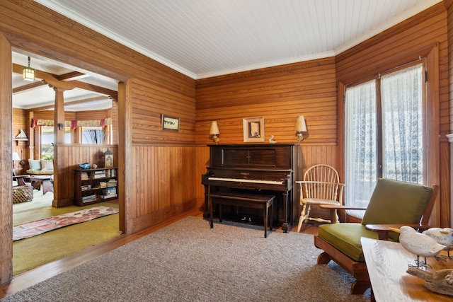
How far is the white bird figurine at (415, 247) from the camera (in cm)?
127.1
